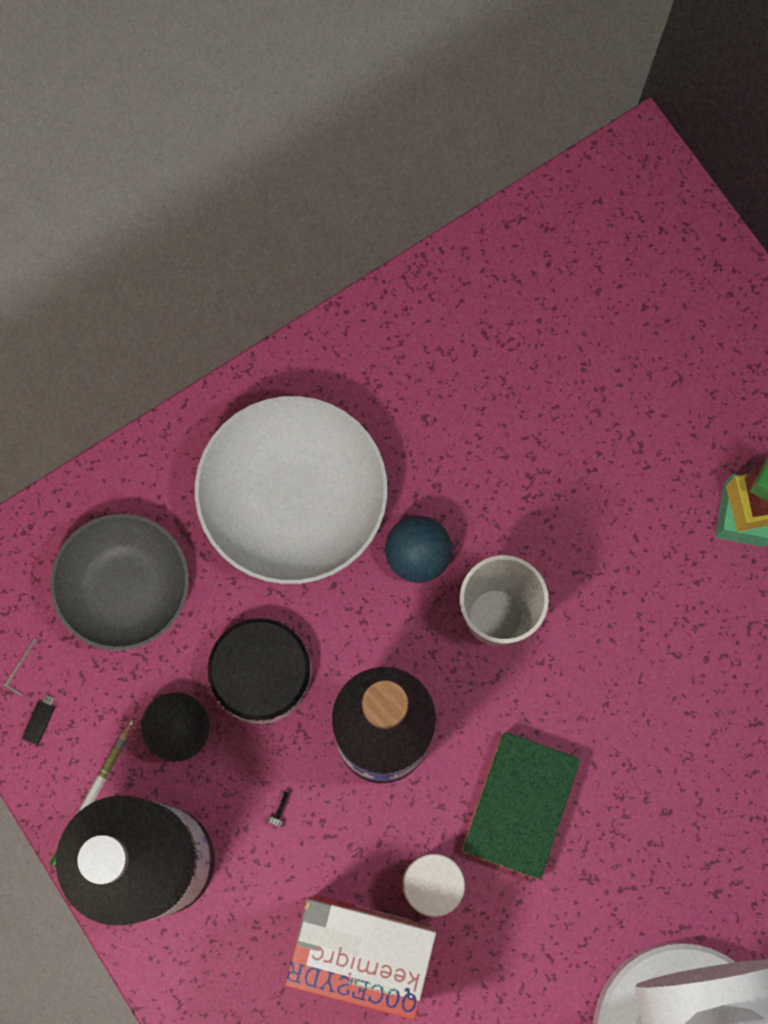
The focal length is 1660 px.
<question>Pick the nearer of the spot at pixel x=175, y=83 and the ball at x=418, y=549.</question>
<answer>The ball at x=418, y=549</answer>
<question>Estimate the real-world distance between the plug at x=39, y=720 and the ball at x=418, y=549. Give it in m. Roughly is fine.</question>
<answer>0.3m</answer>
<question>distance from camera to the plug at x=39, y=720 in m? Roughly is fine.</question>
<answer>1.4m</answer>
